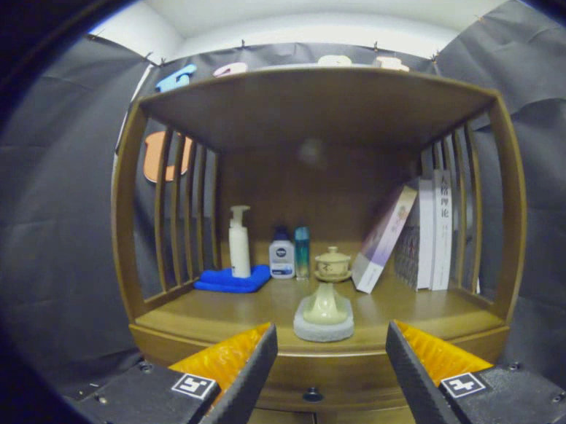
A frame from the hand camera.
Q1. Does this frame include the glossy wooden cabinet? Yes or no?
A1. yes

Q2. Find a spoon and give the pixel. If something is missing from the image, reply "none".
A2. none

